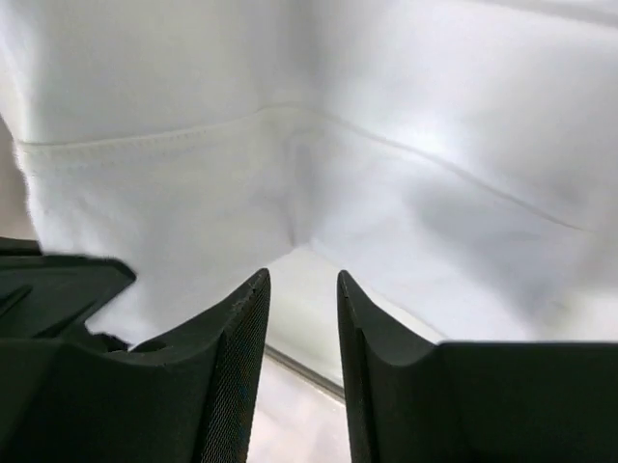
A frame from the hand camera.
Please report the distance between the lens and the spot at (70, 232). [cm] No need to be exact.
~14 centimetres
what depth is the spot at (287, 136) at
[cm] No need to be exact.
~23 centimetres
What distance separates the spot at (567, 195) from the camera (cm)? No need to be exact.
~17 centimetres
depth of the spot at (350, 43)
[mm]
~183 millimetres
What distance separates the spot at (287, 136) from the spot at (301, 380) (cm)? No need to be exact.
~28 centimetres
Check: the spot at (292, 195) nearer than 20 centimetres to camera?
no
